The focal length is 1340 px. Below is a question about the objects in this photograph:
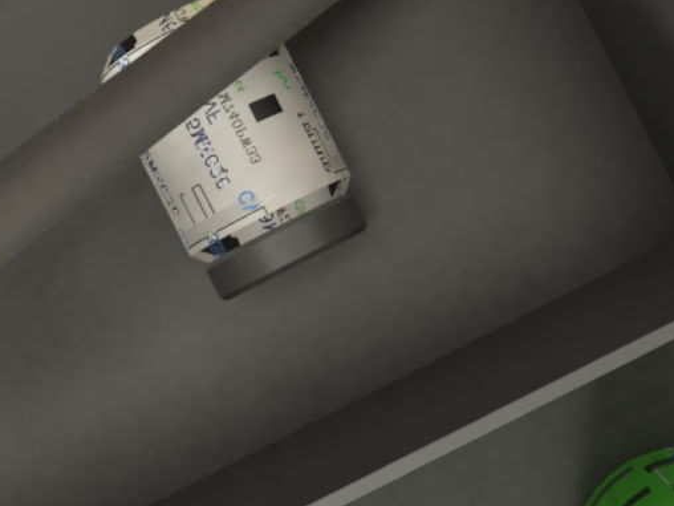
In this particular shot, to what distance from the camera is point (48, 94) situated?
52.2 cm

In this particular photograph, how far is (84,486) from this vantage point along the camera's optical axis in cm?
52.7

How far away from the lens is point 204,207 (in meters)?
0.46

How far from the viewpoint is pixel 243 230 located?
1.499 feet

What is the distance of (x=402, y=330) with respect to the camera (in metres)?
0.52

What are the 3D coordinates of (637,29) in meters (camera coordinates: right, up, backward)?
(0.099, 0.073, -0.438)

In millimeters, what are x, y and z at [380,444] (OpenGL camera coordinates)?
(13, -55, -391)

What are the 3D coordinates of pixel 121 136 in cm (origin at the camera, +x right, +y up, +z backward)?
(-6.5, 3.5, -40.6)

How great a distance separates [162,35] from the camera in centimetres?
45.4

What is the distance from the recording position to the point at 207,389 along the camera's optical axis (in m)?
0.52

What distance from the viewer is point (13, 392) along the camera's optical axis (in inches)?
20.77

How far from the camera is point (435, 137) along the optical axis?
0.51 meters
